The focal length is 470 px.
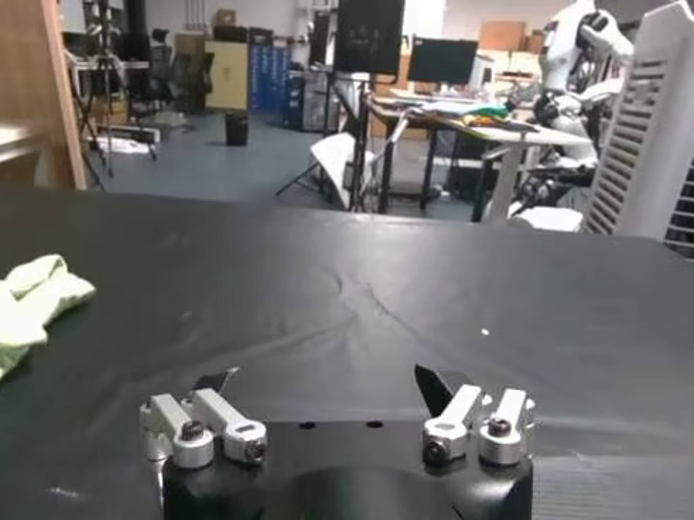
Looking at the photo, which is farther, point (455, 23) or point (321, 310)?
point (455, 23)

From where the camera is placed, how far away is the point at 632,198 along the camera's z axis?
3.643 feet

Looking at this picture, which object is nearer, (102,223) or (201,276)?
(201,276)

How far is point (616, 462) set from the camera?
27.0 cm

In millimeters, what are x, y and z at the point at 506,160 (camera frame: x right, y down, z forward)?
(530, -333, 1610)

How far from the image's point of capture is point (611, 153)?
1292 mm

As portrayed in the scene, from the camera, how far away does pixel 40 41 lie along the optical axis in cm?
128.6

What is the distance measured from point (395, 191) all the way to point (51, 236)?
10.536 feet

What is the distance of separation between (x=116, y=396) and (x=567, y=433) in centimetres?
27.4

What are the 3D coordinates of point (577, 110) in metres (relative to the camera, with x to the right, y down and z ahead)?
(1.110, -0.721, 2.355)

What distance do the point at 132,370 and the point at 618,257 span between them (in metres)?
0.54

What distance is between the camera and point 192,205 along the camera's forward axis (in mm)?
605

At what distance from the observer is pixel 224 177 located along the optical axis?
3831mm

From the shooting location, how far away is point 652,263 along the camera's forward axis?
55.6 centimetres

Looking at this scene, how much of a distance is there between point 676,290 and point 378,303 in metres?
0.32

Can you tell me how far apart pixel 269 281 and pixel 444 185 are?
372.6 centimetres

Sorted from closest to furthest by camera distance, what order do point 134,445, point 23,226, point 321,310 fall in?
1. point 134,445
2. point 321,310
3. point 23,226

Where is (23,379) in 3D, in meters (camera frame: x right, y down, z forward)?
(-0.206, 0.076, 0.276)

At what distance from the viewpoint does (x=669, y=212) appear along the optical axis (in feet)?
3.44

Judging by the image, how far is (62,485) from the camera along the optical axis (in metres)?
0.21

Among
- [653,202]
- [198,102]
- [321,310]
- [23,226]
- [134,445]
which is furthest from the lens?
[198,102]

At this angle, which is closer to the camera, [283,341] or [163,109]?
[283,341]

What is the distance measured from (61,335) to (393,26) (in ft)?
6.62
